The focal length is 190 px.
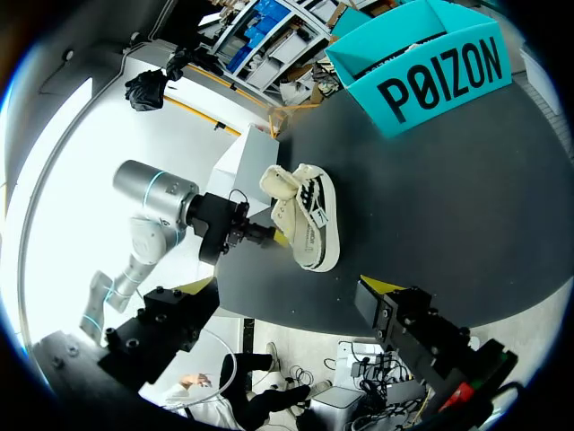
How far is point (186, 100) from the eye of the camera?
176.2 cm

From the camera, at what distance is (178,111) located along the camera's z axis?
1.68 meters

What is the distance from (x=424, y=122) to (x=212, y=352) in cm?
203.8

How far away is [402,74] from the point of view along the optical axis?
0.20 meters

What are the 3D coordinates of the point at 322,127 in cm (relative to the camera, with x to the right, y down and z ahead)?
(10.5, -26.5, 53.5)

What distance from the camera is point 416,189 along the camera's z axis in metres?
0.27

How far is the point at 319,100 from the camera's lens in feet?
6.36

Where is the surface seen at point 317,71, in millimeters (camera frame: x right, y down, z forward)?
(288, -1389, 1446)

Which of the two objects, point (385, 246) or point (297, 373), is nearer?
point (385, 246)

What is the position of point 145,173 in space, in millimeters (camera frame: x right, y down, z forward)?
(-261, -73, 267)

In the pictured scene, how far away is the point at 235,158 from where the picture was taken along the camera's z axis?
31.10 inches

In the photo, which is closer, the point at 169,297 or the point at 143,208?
the point at 169,297

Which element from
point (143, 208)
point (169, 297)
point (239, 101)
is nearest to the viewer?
point (169, 297)

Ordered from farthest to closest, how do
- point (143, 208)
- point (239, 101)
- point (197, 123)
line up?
point (239, 101) > point (197, 123) > point (143, 208)

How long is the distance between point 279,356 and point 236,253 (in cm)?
118.6

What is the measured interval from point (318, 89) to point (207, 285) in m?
2.25

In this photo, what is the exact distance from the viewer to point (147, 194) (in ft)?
0.85

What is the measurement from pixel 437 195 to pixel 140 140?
215.8cm

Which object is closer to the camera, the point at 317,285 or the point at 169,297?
the point at 169,297

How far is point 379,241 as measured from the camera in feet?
0.97

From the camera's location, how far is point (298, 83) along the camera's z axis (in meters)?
2.12

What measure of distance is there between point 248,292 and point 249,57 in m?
2.33

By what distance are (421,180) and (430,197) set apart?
0.128ft
